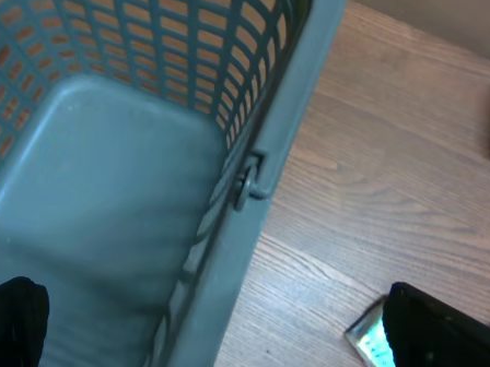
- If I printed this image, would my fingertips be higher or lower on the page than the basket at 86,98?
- lower
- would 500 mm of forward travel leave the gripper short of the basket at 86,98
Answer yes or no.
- no
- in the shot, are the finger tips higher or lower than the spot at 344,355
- higher
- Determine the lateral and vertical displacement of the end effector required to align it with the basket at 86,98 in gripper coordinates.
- 15.9 cm left, then 4.0 cm down
